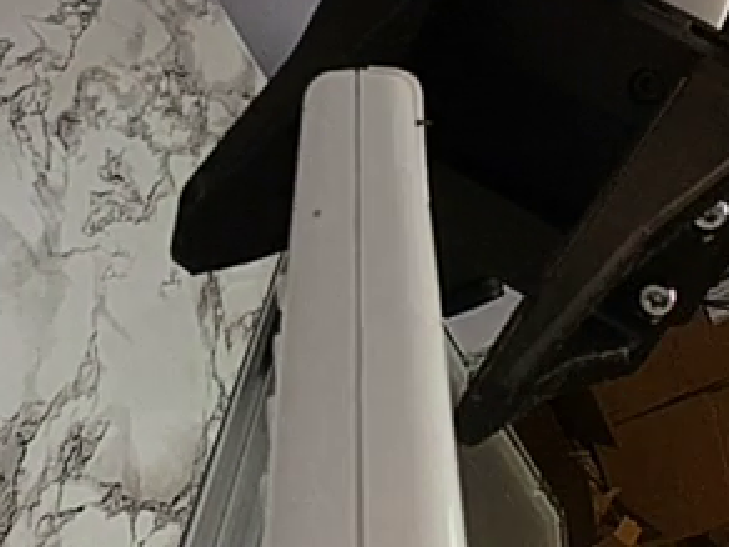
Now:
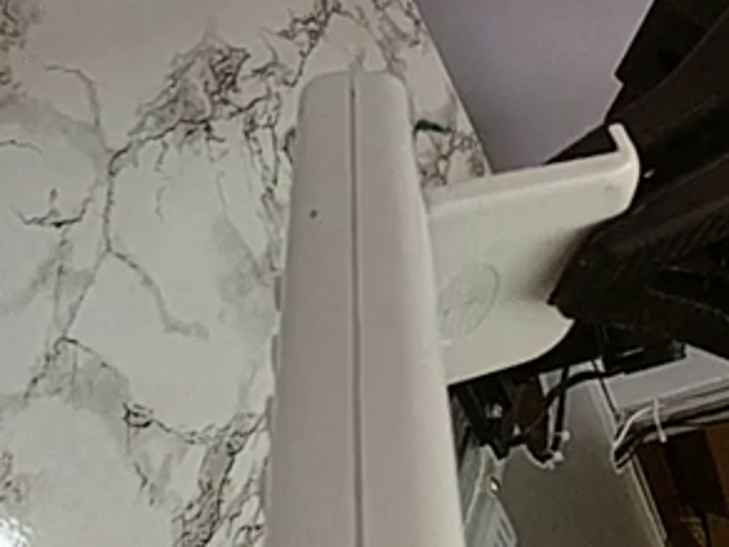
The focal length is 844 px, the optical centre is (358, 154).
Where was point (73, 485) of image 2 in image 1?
out of view
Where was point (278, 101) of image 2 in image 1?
[47, 86]
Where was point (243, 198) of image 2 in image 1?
[13, 187]
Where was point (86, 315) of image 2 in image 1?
out of view
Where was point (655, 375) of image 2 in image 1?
[497, 316]
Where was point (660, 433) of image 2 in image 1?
hidden
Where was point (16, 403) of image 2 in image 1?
out of view
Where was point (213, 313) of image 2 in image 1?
out of view
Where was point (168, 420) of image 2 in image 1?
out of view
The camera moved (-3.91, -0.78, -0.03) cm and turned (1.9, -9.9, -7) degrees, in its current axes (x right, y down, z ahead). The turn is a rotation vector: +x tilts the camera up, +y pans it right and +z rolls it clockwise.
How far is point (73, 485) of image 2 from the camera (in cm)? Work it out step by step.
Same point in image 1: out of view, so can't triangulate
Depth ≈ 22.8 cm
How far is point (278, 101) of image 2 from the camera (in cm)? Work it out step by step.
Same point in image 1: (47, 86)
Lens distortion: too large to triangulate
Depth ≈ 42.1 cm
